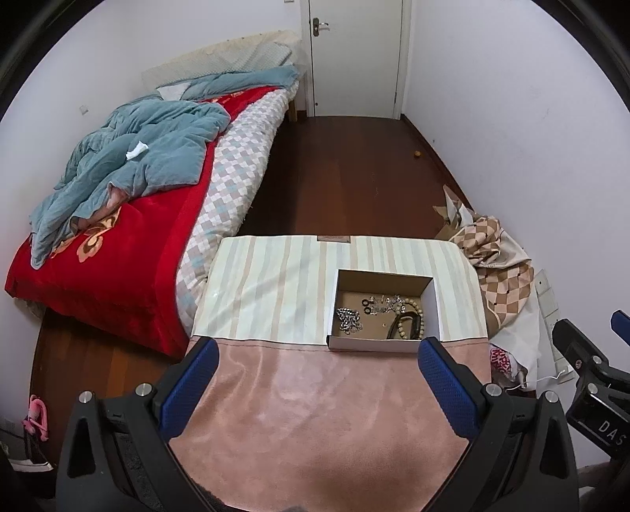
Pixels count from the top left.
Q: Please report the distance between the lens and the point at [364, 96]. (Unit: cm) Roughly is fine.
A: About 182 cm
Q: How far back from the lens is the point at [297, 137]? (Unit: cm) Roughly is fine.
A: About 173 cm
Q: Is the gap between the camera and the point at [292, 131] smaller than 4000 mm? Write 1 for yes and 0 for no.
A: 1
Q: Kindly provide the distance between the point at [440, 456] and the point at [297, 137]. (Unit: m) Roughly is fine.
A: About 2.03 m
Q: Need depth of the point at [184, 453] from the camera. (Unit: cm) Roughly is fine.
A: About 27 cm
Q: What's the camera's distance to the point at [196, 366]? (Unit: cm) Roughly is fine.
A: About 9 cm
